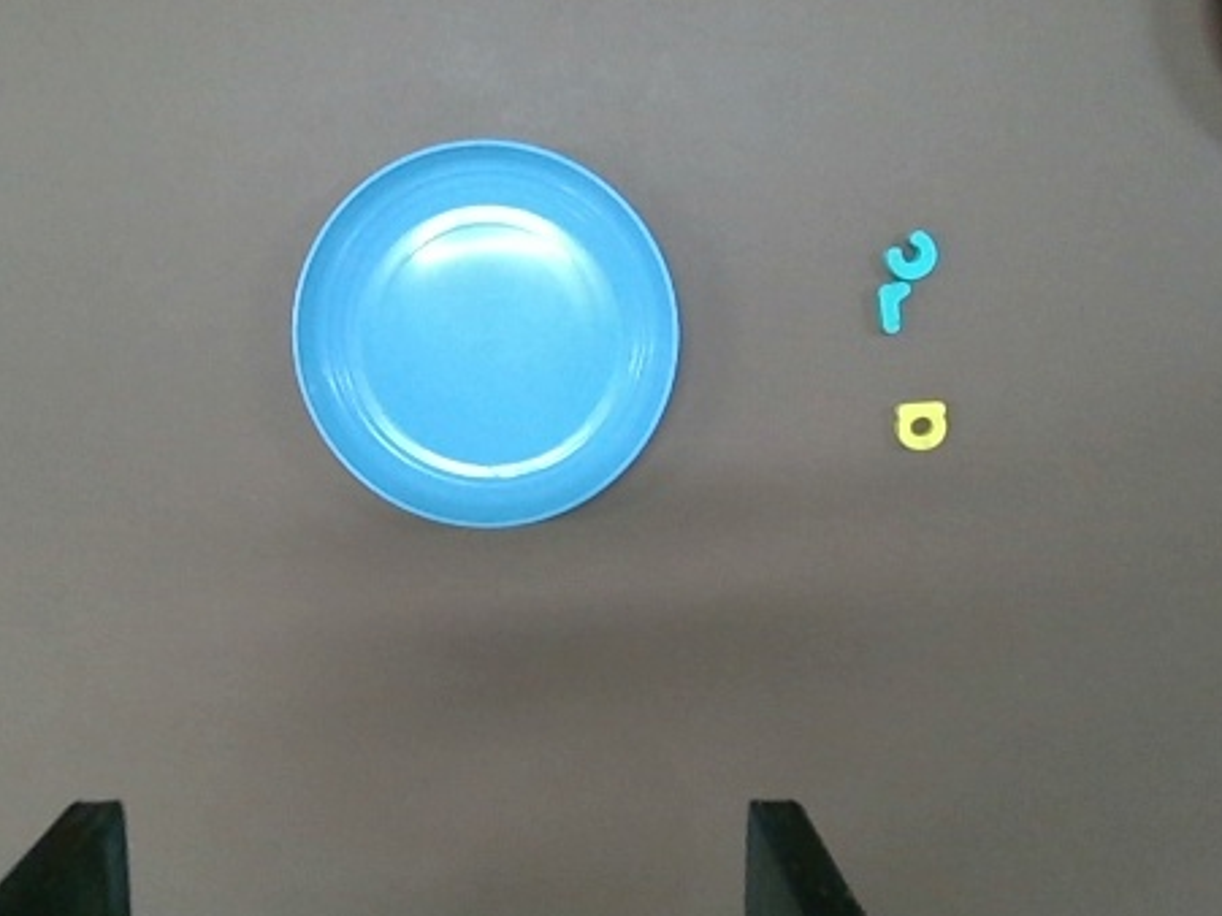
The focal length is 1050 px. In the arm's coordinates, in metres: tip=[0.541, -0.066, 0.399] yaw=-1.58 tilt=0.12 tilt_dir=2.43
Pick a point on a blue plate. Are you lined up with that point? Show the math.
Blue plate: pixel (483, 304)
Where the gripper would land: (546, 408)
Gap right in the picture ~ -0.033 m
Gap up in the picture ~ 0.055 m
Picture right, in the arm's axes = (cos(yaw), sin(yaw)) = (cos(-1.58), sin(-1.58)) = (-0.009, -1.000)
Picture up, in the arm's axes = (-sin(yaw), cos(yaw)) = (1.000, -0.009)
Move = gap right * picture right + gap up * picture up = -0.033 * (-0.009, -1.000) + 0.055 * (1.000, -0.009) = (0.055, 0.033) m
Goal = tip + move = (0.541, -0.066) + (0.055, 0.033) = (0.596, -0.033) m
Distance to move = sqrt(0.055**2 + 0.033**2) = 0.064 m
Lined up (within 0.02 m)? 0.064 >= 0.02, so no
